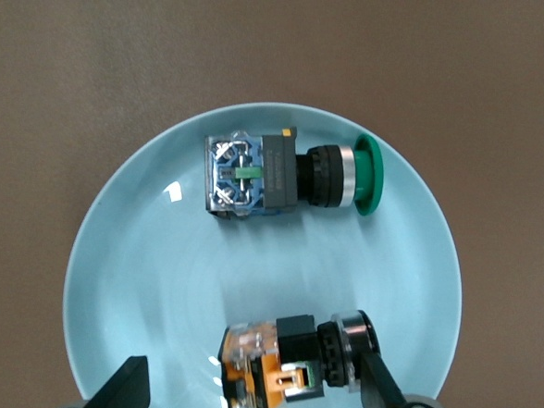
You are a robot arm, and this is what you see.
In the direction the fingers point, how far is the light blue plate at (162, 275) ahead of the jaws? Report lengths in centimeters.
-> 1.4 centimeters
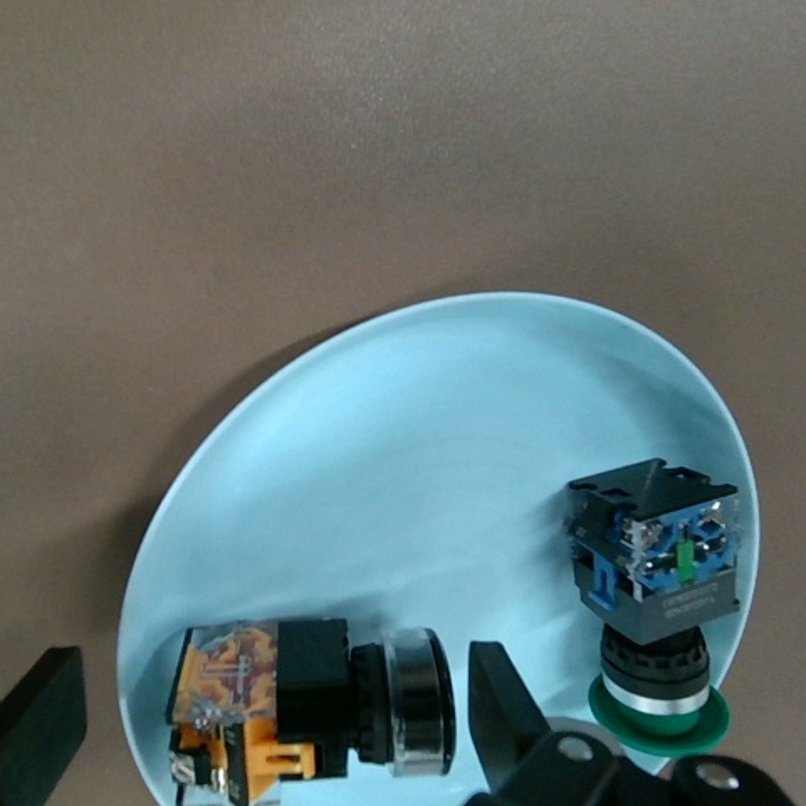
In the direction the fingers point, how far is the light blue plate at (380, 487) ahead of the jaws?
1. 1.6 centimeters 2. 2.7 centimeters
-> 1
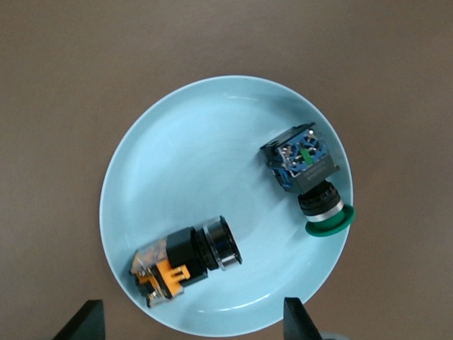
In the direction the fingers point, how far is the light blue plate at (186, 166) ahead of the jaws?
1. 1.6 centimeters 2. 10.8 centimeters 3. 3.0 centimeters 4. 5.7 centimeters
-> 4
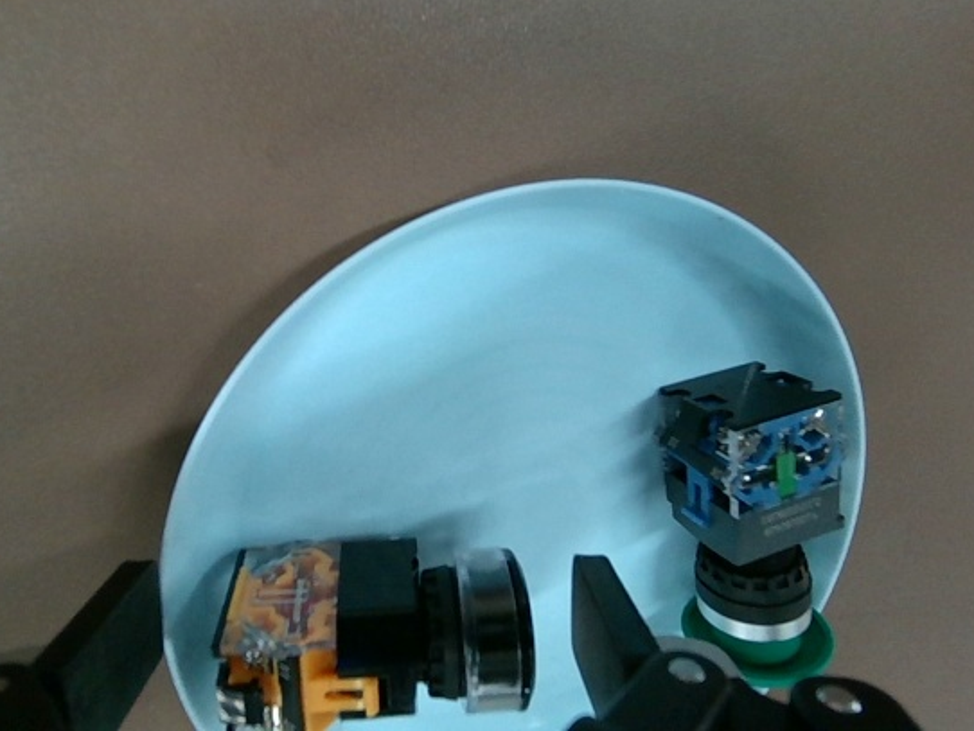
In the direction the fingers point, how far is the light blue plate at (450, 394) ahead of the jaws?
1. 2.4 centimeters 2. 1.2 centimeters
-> 2
